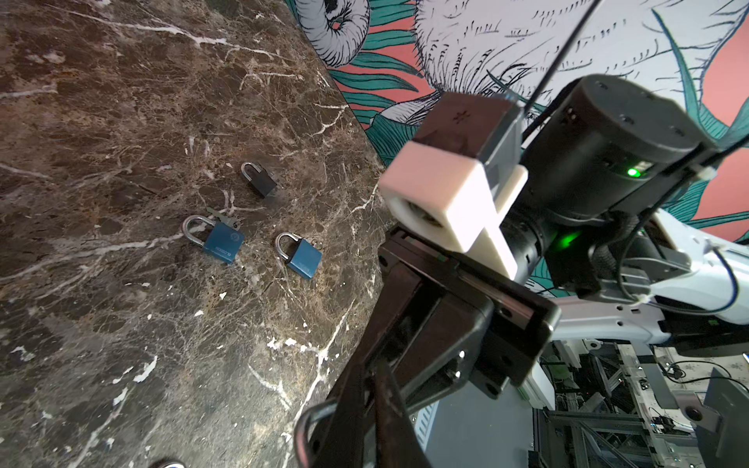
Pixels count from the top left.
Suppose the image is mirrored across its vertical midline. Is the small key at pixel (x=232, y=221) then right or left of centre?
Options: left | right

right

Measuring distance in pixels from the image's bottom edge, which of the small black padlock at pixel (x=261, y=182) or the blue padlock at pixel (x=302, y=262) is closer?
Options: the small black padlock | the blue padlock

the blue padlock

